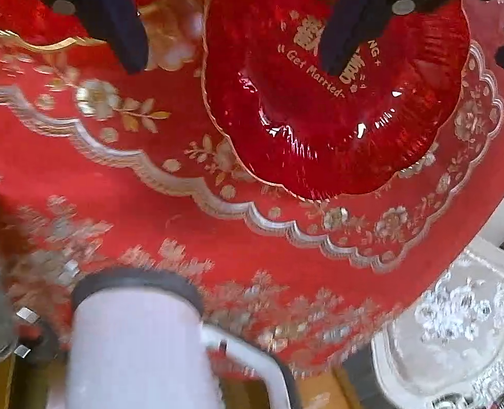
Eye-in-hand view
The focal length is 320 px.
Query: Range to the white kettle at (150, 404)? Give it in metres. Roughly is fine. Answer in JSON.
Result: {"value_m": 0.19}
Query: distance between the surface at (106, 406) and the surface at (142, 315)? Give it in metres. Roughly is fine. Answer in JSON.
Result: {"value_m": 0.09}
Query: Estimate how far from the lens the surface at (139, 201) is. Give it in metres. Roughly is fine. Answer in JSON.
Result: {"value_m": 0.24}
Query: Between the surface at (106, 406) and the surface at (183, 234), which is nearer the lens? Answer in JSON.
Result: {"value": "surface at (106, 406)"}
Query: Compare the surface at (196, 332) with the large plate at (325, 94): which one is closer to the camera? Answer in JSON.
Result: {"value": "large plate at (325, 94)"}
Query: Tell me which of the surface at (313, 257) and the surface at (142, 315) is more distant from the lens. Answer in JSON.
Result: {"value": "surface at (313, 257)"}
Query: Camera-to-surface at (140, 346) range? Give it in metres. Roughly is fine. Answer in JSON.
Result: {"value_m": 0.23}
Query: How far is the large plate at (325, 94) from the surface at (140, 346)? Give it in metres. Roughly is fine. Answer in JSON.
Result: {"value_m": 0.24}
